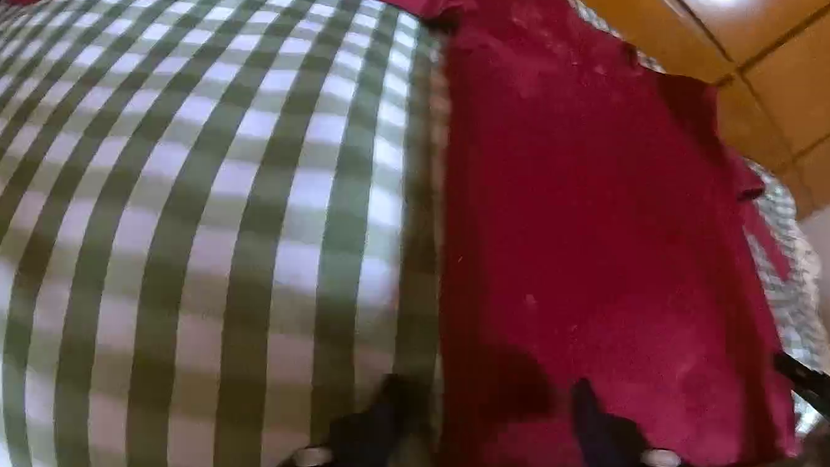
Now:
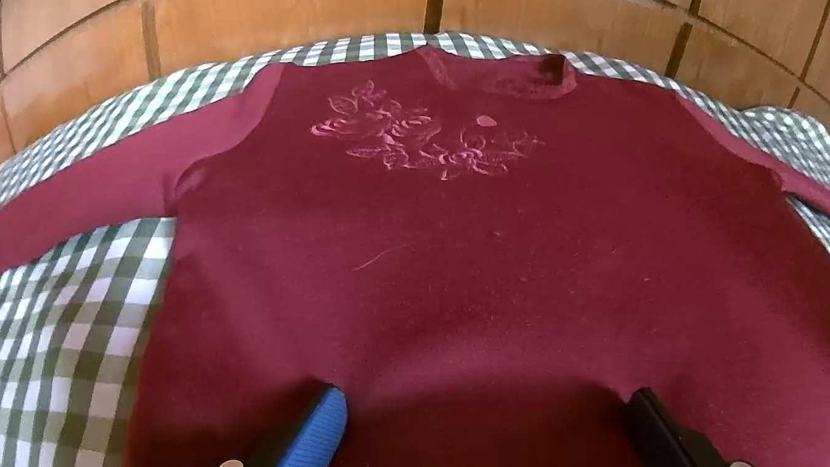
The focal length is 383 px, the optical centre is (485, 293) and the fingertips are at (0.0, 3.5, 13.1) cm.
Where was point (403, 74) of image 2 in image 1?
[550, 9]
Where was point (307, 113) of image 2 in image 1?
[503, 3]
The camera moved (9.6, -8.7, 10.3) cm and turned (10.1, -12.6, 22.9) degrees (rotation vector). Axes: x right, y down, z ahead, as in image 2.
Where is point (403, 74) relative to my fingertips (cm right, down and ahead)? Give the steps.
Same point in image 1: (550, 9)
Lens distortion: large, but it mostly cancels out here
Corrected for the turn = (550, 9) rotated by (-10.1, 12.6, -22.9) degrees = (530, 77)
Parallax in x = 530 - 403 = 127 px
Pixels from centre = 530 - 485 = 45 px
Depth = (focal length * move right - pixels from centre * move ahead) / parallax = (383 * 9.6 - 45 * 10.3) / 127 = (3676.8 - 463.5) / 127 = 3213.3 / 127 = 25.3 cm
Right of the camera ≈ -6.3 cm
Down from the camera ≈ -16.7 cm
From the fingertips = (right, down, depth) - fingertips = (-6.3, -16.7, 25.3) - (0.0, 3.5, 13.1) = (-6.3, -20.2, 12.2) cm
Would closing now pinch that exact spot? no
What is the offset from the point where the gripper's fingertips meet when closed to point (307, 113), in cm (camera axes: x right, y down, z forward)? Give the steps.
Same point in image 1: (503, 3)
Lens distortion: large, but it mostly cancels out here
Corrected for the turn = (503, 3) rotated by (-10.1, 12.6, -22.9) degrees = (489, 94)
Parallax in x = 489 - 307 = 182 px
Pixels from centre = 489 - 485 = 4 px
Depth = (focal length * move right - pixels from centre * move ahead) / parallax = (383 * 9.6 - 4 * 10.3) / 182 = (3676.8 - 41.2) / 182 = 3635.6 / 182 = 20.0 cm
Right of the camera ≈ -11.1 cm
Down from the camera ≈ -11.2 cm
From the fingertips = (right, down, depth) - fingertips = (-11.1, -11.2, 20.0) - (0.0, 3.5, 13.1) = (-11.1, -14.7, 6.9) cm
Would closing now pinch that exact spot? no
